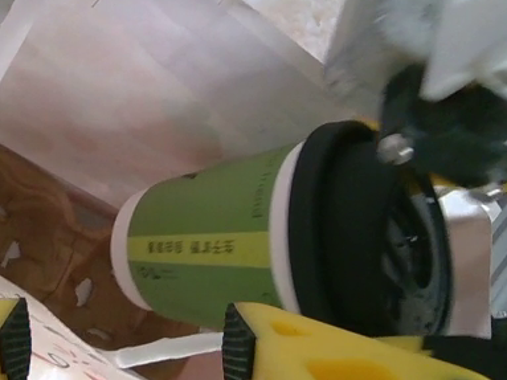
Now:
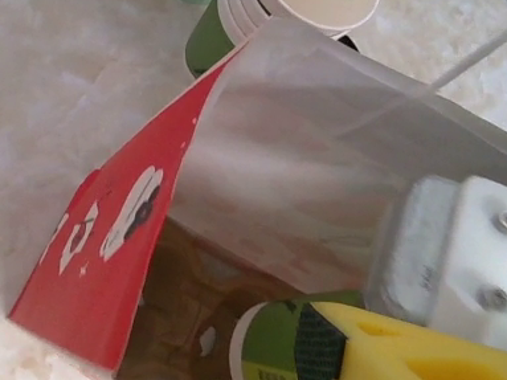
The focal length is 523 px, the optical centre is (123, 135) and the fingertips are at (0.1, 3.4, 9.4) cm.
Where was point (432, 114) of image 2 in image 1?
[243, 33]
